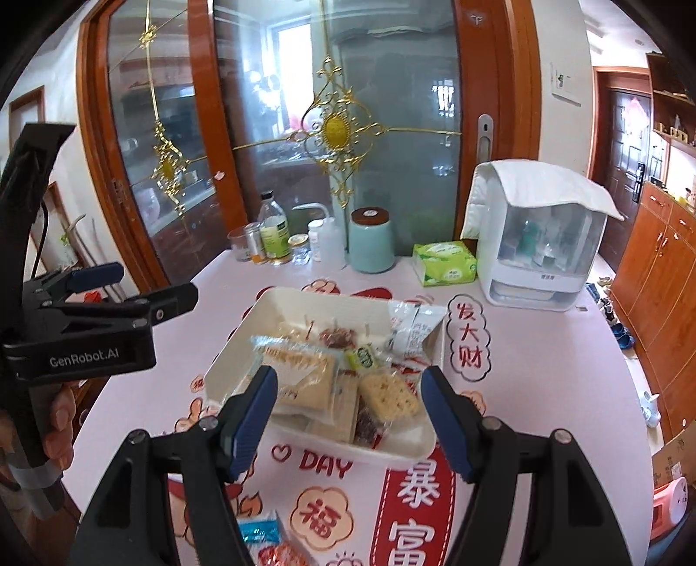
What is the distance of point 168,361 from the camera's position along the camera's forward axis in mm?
464

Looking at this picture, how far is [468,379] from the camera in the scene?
15.34 inches

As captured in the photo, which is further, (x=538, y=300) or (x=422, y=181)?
(x=422, y=181)

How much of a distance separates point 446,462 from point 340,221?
610mm

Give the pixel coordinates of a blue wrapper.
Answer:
(258, 531)

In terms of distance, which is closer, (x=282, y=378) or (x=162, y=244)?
(x=282, y=378)

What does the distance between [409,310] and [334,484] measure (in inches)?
10.80

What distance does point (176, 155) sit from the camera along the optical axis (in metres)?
0.674

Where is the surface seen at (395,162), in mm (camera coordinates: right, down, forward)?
(110, -329, 569)

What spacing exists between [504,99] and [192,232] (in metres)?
1.089

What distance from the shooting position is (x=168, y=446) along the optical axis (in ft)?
0.207

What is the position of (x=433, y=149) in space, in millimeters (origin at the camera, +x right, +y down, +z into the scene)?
(197, -349, 525)

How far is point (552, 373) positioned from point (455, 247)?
34.4cm

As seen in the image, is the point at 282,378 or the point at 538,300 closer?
the point at 282,378

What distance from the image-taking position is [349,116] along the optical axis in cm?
51.3

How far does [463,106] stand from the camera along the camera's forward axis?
43.1 centimetres

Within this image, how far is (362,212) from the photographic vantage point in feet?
1.948

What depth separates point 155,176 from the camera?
727 mm
